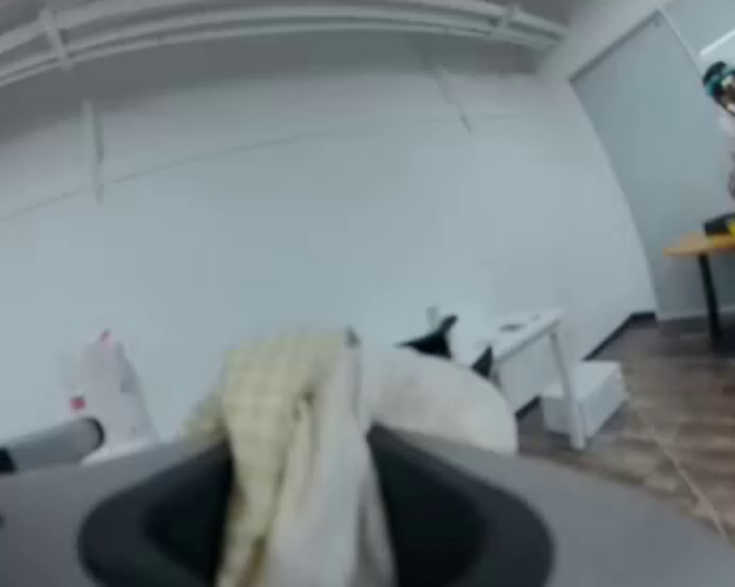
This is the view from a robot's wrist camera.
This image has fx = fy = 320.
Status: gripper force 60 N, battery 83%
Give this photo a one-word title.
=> Fabric
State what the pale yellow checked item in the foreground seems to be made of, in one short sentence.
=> It seems to be made of soft woven fabric.
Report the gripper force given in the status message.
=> 60 N
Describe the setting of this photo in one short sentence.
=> It is an indoor room with white walls and a brown tiled or plank-style floor.
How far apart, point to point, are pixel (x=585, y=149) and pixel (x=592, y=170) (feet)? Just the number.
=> 0.7
